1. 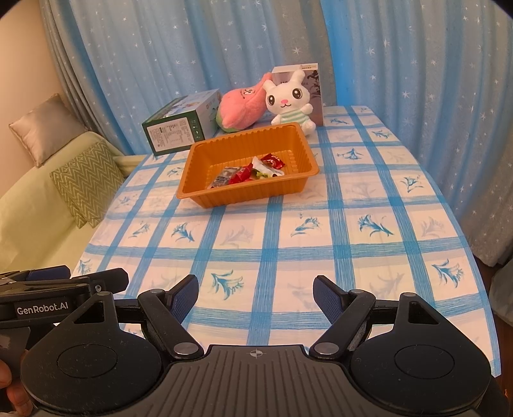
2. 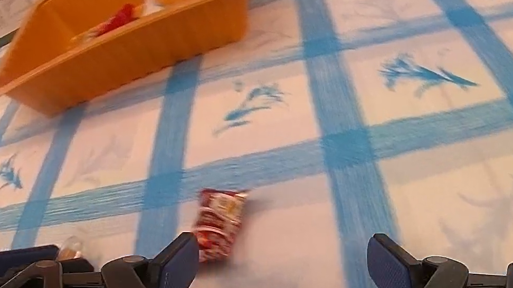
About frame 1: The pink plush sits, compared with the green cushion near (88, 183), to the right in the photo.
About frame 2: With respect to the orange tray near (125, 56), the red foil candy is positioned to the right in the frame.
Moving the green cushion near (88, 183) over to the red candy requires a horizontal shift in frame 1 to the right.
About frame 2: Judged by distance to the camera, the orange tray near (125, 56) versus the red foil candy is farther.
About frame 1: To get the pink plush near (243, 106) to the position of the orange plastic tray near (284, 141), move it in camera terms 10.8 cm right, 15.2 cm down and 10.2 cm back.
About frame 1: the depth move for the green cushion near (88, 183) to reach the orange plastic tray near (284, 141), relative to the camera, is closer
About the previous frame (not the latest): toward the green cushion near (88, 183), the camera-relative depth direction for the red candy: farther
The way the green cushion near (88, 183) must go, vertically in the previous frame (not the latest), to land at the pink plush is up.
